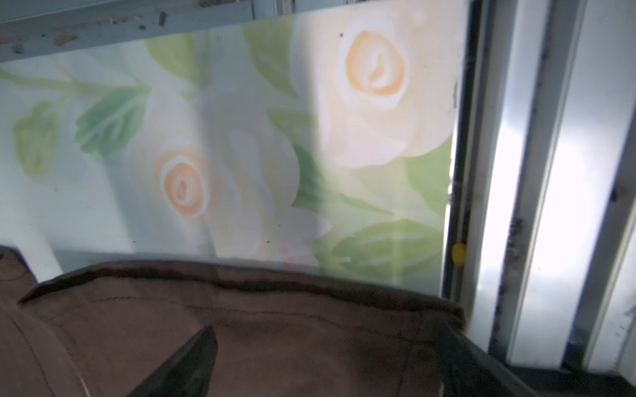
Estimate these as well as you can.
[request] What is the remaining forward travel for the fingers to reach the cloth at (x=312, y=335)?
[reply] It's 1.2 centimetres.
[request] What planar nudge makes the fingers point straight at the cloth at (x=312, y=335)?
[reply] Jog 0.3 centimetres left and 1.9 centimetres down.
